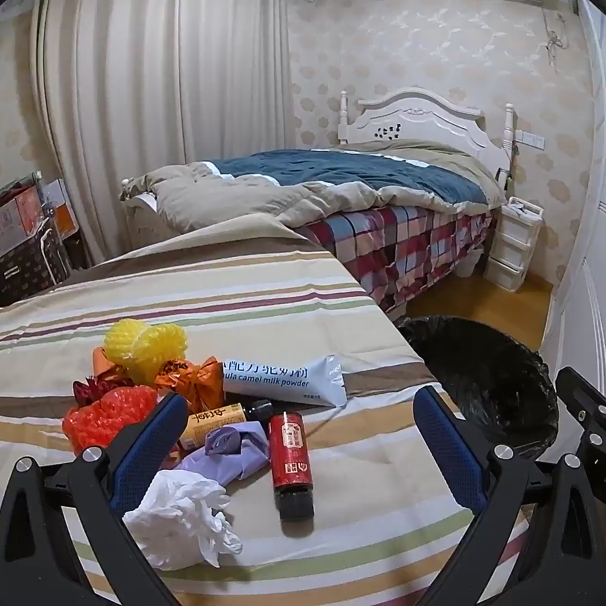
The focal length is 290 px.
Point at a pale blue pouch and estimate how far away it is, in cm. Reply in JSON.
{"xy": [291, 380], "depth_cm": 19.8}
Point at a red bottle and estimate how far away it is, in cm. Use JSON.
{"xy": [291, 450], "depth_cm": 15.8}
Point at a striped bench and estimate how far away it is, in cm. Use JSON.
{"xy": [249, 299], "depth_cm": 32.9}
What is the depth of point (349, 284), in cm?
35.2
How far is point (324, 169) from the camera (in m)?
0.81
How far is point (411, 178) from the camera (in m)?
0.86
